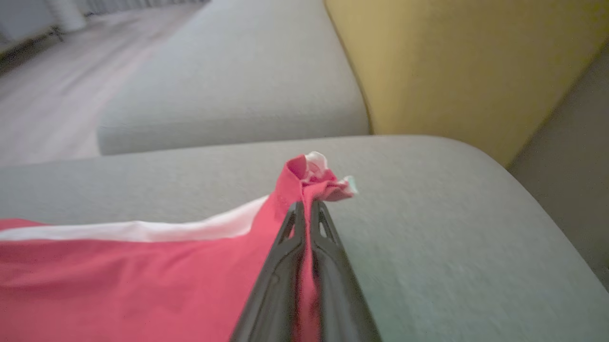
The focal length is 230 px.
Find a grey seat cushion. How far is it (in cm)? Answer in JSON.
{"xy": [246, 81], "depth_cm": 46.9}
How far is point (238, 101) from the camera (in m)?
0.439
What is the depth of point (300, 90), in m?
0.453
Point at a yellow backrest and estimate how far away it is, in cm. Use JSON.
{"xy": [468, 65], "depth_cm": 32.1}
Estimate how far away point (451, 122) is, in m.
0.388
